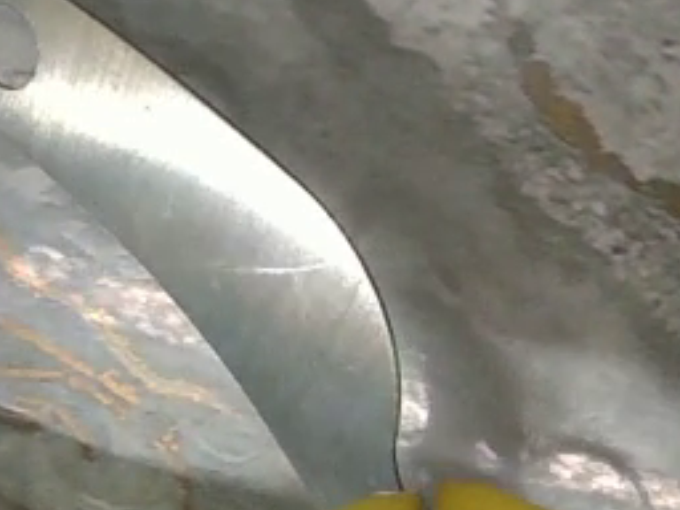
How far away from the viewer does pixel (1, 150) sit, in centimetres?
13.3 centimetres
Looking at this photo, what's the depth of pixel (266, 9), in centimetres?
11.4 centimetres
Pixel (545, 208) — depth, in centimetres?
11.1 centimetres
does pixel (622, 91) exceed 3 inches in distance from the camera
yes
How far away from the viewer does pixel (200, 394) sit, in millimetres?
134 millimetres
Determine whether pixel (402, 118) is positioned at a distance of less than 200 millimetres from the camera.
yes
